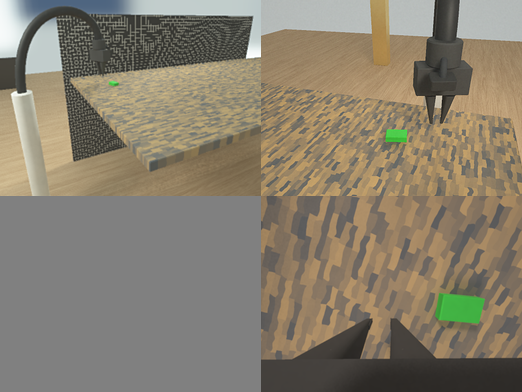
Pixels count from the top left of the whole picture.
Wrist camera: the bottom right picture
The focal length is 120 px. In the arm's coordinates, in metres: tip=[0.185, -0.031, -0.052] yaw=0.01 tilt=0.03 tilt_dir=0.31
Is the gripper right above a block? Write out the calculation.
Block: at (459, 308)
Going straight down, the gripper lands at: (383, 308)
Offset right in the image ≈ 0.094 m
Offset up in the image ≈ 0.004 m
Image right, in the arm's axes = (cos(yaw), sin(yaw)) = (cos(0.01), sin(0.01)) = (1.000, 0.010)
Image up, in the arm's axes = (-sin(yaw), cos(yaw)) = (-0.010, 1.000)
Move = offset right * image right + offset up * image up = 0.094 * (1.000, 0.010) + 0.004 * (-0.010, 1.000) = (0.094, 0.005) m
New position = tip + move = (0.185, -0.031) + (0.094, 0.005) = (0.279, -0.026) m
Distance to move = sqrt(0.094^2 + 0.005^2) = 0.094 m
Lined up (within 0.02 m)? 0.094 >= 0.02, so no
